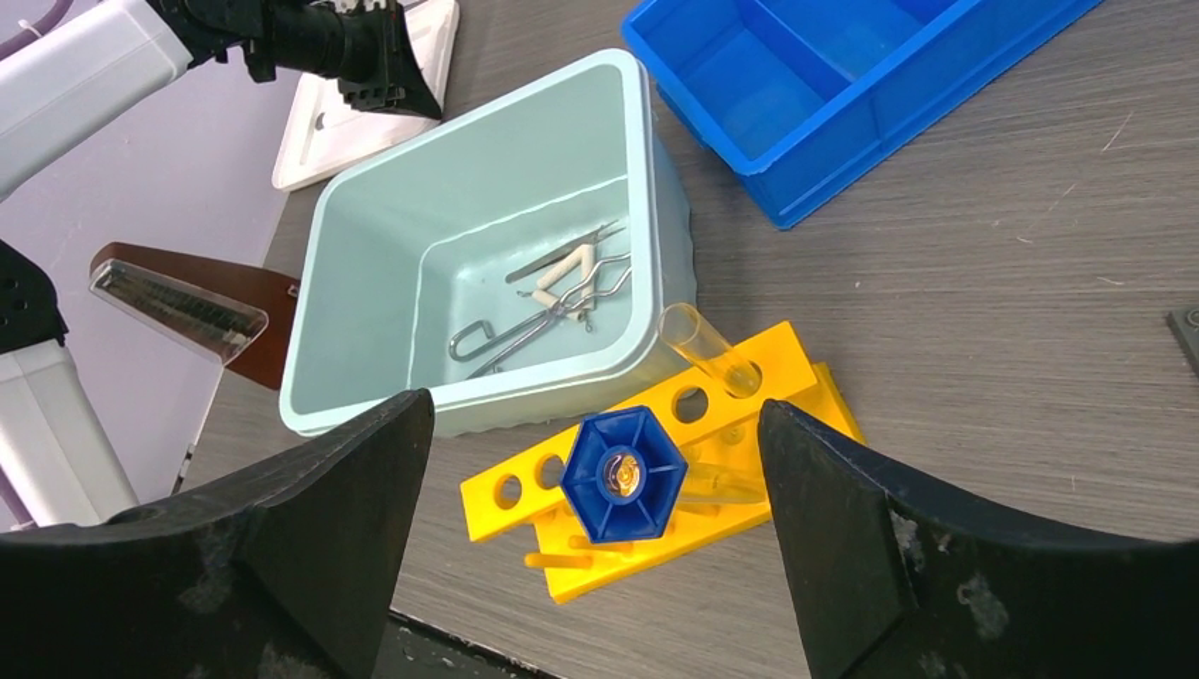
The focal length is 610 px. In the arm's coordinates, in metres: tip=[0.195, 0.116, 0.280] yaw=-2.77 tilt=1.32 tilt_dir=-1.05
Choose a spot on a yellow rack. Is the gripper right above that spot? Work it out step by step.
Yellow rack: at (792, 371)
Spot straight below the gripper: (824, 523)
Gap right in the picture ~ 0.012 m, after correcting for the viewing angle (in raw pixels, the point is left of the landing spot)
Gap up in the picture ~ 0.066 m
Picture right, in the arm's axes = (cos(yaw), sin(yaw)) = (cos(-2.77), sin(-2.77)) = (-0.932, -0.363)
Picture up, in the arm's axes = (-sin(yaw), cos(yaw)) = (0.363, -0.932)
Move = gap right * picture right + gap up * picture up = 0.012 * (-0.932, -0.363) + 0.066 * (0.363, -0.932) = (0.013, -0.066) m
New position = tip + move = (0.195, 0.116) + (0.013, -0.066) = (0.208, 0.050) m
Length of the move = sqrt(0.013**2 + (-0.066)**2) = 0.067 m
Lined up (within 0.02 m)? 0.067 >= 0.02, so no
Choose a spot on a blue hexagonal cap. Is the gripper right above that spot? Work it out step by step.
Blue hexagonal cap: at (624, 477)
Spot straight below the gripper: (824, 523)
Gap right in the picture ~ -0.042 m
Gap up in the picture ~ 0.003 m
Picture right, in the arm's axes = (cos(yaw), sin(yaw)) = (cos(-2.77), sin(-2.77)) = (-0.932, -0.363)
Picture up, in the arm's axes = (-sin(yaw), cos(yaw)) = (0.363, -0.932)
Move = gap right * picture right + gap up * picture up = -0.042 * (-0.932, -0.363) + 0.003 * (0.363, -0.932) = (0.040, 0.012) m
New position = tip + move = (0.195, 0.116) + (0.040, 0.012) = (0.235, 0.128) m
Length of the move = sqrt(0.040**2 + 0.012**2) = 0.042 m
Lined up (within 0.02 m)? 0.042 >= 0.02, so no
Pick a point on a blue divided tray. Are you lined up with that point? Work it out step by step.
Blue divided tray: at (849, 98)
Spot straight below the gripper: (824, 523)
Gap right in the picture ~ 0.063 m
Gap up in the picture ~ 0.228 m
Picture right, in the arm's axes = (cos(yaw), sin(yaw)) = (cos(-2.77), sin(-2.77)) = (-0.932, -0.363)
Picture up, in the arm's axes = (-sin(yaw), cos(yaw)) = (0.363, -0.932)
Move = gap right * picture right + gap up * picture up = 0.063 * (-0.932, -0.363) + 0.228 * (0.363, -0.932) = (0.024, -0.235) m
New position = tip + move = (0.195, 0.116) + (0.024, -0.235) = (0.219, -0.119) m
Length of the move = sqrt(0.024**2 + (-0.235)**2) = 0.236 m
Lined up (within 0.02 m)? 0.236 >= 0.02, so no
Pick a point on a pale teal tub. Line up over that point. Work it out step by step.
Pale teal tub: at (352, 269)
Spot straight below the gripper: (824, 523)
Gap right in the picture ~ -0.321 m
Gap up in the picture ~ 0.204 m
Picture right, in the arm's axes = (cos(yaw), sin(yaw)) = (cos(-2.77), sin(-2.77)) = (-0.932, -0.363)
Picture up, in the arm's axes = (-sin(yaw), cos(yaw)) = (0.363, -0.932)
Move = gap right * picture right + gap up * picture up = -0.321 * (-0.932, -0.363) + 0.204 * (0.363, -0.932) = (0.373, -0.074) m
New position = tip + move = (0.195, 0.116) + (0.373, -0.074) = (0.568, 0.042) m
Length of the move = sqrt(0.373**2 + (-0.074)**2) = 0.380 m
Lined up already (within 0.02 m)? 0.380 >= 0.02, so no
